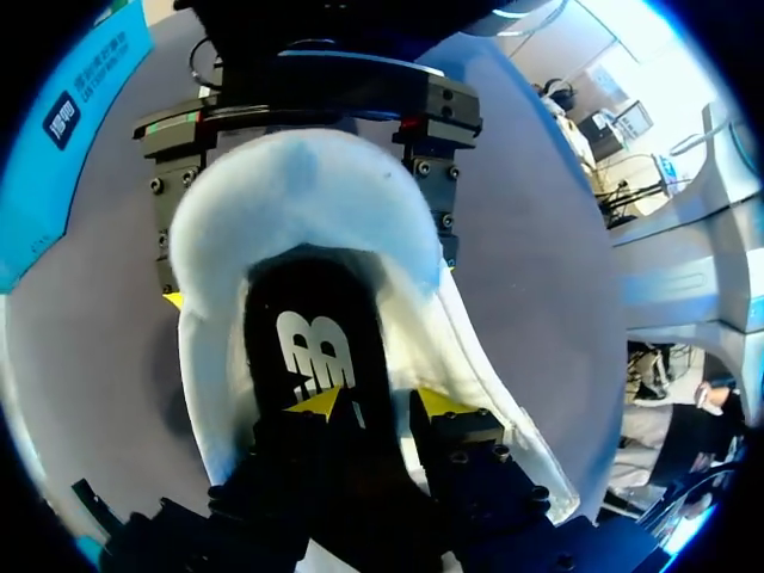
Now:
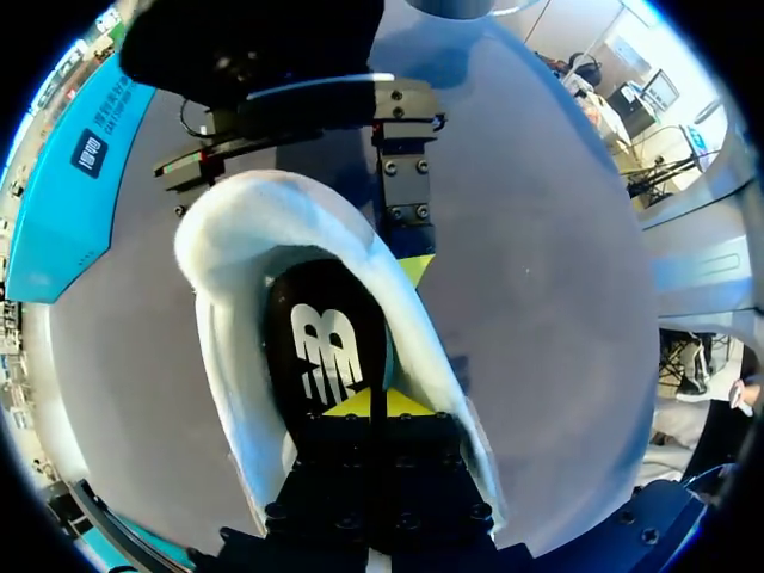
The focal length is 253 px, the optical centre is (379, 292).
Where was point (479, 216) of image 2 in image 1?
[470, 229]
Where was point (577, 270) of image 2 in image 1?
[554, 286]
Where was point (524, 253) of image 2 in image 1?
[509, 268]
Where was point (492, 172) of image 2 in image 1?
[483, 186]
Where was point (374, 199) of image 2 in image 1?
hidden
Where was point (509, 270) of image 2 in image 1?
[495, 283]
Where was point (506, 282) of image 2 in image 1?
[493, 295]
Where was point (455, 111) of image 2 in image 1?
hidden
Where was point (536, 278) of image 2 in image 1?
[519, 293]
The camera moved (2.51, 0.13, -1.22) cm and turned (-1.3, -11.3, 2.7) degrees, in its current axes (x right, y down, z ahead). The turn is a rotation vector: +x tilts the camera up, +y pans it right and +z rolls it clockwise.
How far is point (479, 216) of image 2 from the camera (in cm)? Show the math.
Same point in image 1: (470, 229)
Lens distortion: too large to triangulate
Depth ≈ 17.2 cm
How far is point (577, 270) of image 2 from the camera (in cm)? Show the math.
Same point in image 1: (554, 286)
Lens distortion: too large to triangulate
Depth ≈ 17.4 cm
